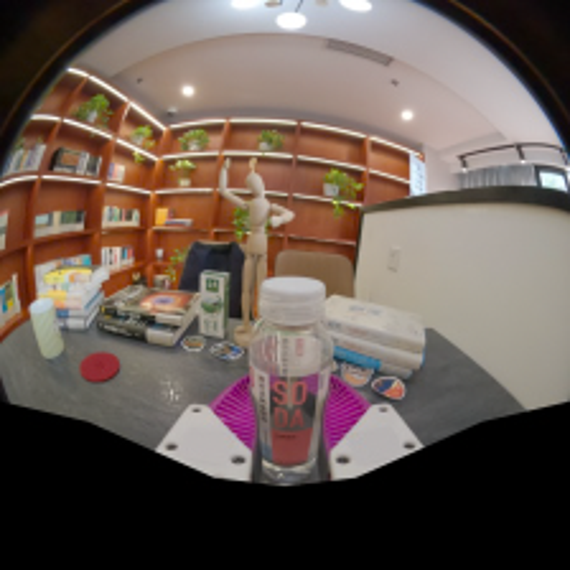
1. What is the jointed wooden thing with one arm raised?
A wooden mannequin figure
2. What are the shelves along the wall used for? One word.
Storage
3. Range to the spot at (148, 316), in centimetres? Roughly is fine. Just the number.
39
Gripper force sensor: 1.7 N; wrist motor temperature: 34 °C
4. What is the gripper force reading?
The gripper force sensor reads 1.7 N.
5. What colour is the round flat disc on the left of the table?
Dark red
